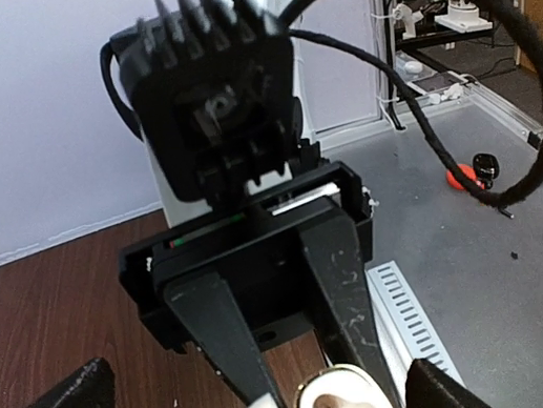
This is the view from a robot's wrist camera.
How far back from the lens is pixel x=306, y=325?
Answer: roughly 15.3 centimetres
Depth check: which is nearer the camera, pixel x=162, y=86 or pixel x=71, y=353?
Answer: pixel x=162, y=86
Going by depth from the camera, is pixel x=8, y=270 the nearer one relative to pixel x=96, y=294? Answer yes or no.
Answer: no
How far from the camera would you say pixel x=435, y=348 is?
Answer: roughly 34.7 centimetres
